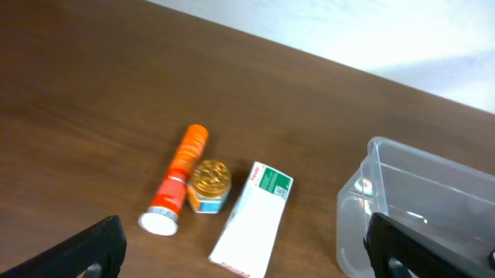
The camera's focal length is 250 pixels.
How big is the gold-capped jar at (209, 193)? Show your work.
Physical size ≈ 5.6 cm
Edges: (209, 161), (209, 212)
Size in the image = 212 − 161 = 51 px
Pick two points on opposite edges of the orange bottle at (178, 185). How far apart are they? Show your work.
Physical size ≈ 13.6 cm
Edges: (153, 232), (207, 132)
Size in the image = √((207 − 153)² + (232 − 132)²) = 114 px
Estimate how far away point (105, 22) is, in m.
0.496
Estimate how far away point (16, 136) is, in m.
0.288
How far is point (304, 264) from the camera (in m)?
0.266
